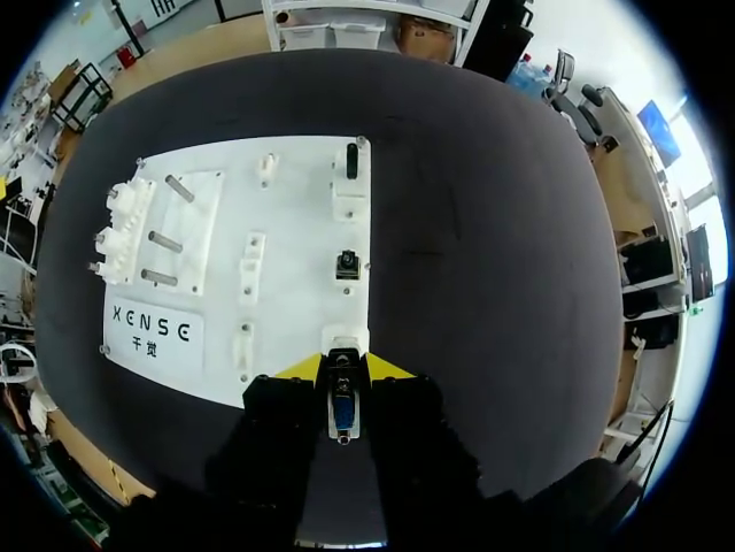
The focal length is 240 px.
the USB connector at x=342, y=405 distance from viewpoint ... 0.098 m.
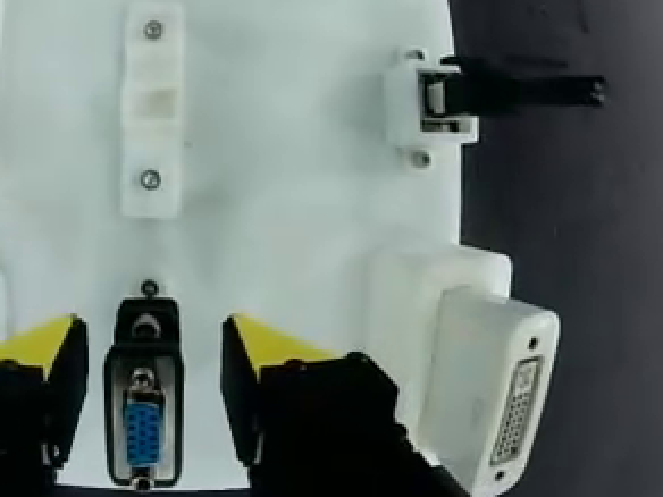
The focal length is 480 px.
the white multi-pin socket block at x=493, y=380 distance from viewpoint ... 0.096 m.
